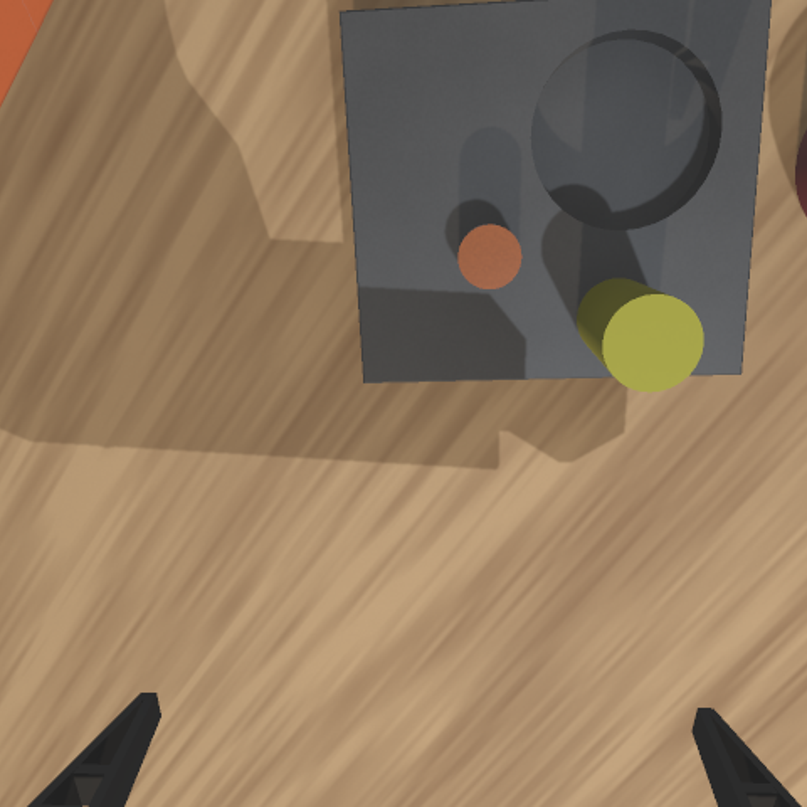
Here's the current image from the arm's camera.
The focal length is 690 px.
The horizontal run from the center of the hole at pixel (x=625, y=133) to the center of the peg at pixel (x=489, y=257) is 3.9 centimeters.
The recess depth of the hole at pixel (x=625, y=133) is 0.8 centimeters.
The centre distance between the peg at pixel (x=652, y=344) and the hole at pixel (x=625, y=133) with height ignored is 4.0 centimeters.
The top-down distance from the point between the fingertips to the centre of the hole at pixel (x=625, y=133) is 11.2 centimeters.
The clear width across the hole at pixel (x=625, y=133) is 4.1 centimeters.
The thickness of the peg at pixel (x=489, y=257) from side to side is 1.4 centimeters.
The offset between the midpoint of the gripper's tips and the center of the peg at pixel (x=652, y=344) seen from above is 7.7 centimeters.
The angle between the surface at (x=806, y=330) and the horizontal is 0°.
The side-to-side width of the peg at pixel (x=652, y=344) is 1.8 centimeters.
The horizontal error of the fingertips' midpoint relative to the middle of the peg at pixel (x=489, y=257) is 8.0 centimeters.
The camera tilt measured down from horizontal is 74°.
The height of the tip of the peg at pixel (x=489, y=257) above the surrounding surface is 1.1 centimeters.
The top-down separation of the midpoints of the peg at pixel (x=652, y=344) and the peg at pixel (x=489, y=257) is 3.3 centimeters.
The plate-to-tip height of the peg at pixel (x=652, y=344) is 3.4 centimeters.
